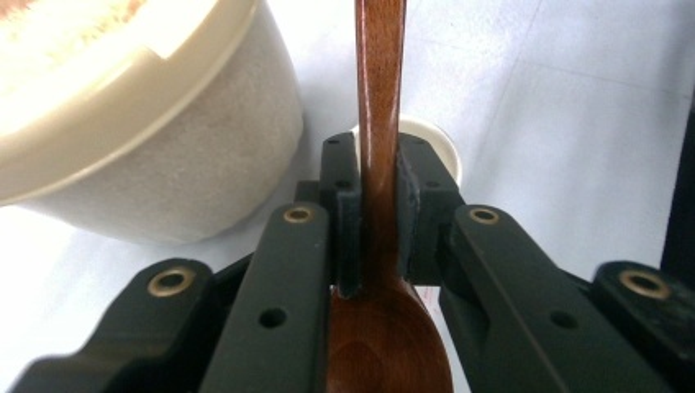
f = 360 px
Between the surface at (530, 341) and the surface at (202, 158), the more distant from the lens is the surface at (202, 158).
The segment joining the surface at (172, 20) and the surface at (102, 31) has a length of 0.03 metres.
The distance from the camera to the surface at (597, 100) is 0.24 metres.
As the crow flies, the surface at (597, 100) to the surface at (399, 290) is 0.23 metres.
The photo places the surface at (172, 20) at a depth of 0.12 metres.
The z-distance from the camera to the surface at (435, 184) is 0.09 metres.
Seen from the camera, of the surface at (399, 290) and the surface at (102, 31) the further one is the surface at (102, 31).
